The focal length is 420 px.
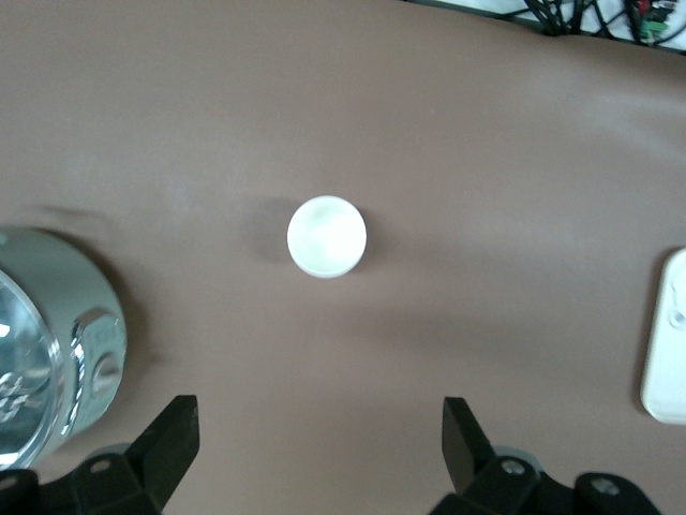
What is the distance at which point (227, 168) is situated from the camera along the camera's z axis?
476 millimetres

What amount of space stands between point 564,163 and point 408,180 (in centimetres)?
19.0

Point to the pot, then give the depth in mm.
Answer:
(53, 343), 352 mm

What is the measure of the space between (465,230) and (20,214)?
1.685 ft

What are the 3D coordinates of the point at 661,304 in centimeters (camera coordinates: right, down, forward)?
(39.2, 5.2, 51.2)

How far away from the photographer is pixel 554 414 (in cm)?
52.6

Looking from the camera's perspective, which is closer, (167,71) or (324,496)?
(167,71)

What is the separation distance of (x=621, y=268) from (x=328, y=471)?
1.454 ft

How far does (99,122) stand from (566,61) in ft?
1.781

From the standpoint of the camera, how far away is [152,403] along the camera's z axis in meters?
0.497

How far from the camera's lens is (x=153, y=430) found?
0.125m

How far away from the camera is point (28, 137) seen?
1.509 ft

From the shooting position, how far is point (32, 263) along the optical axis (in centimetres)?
37.7

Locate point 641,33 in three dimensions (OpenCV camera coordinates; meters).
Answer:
(0.351, -0.271, 0.490)

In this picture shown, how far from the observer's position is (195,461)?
0.507 metres

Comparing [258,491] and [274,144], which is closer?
[274,144]

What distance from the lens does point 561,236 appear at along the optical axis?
1.653 feet

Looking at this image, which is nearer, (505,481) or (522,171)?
(505,481)
